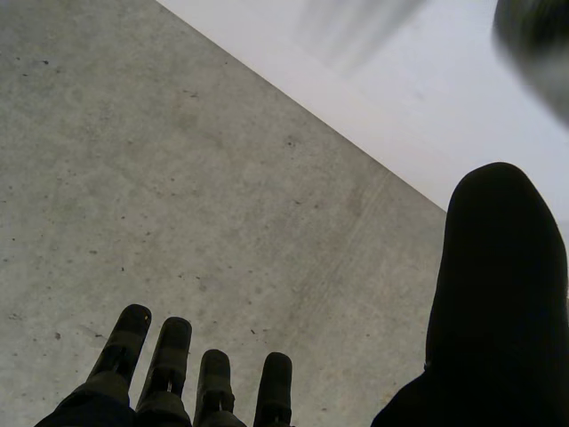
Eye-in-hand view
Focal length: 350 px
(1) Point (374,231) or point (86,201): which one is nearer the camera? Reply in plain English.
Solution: It's point (86,201).
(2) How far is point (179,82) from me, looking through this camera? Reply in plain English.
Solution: 651 mm.
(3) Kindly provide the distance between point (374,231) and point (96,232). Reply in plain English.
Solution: 533 mm or so.
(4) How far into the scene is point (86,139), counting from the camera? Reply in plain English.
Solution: Roughly 615 mm.
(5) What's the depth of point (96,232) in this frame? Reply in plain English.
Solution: Roughly 615 mm from the viewpoint.
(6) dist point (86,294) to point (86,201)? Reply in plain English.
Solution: Around 164 mm, point to point.
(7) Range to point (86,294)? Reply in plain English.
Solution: It's 608 mm away.
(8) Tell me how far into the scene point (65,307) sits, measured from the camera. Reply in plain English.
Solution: Close to 600 mm.
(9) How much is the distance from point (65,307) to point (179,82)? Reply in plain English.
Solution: 449 mm or so.
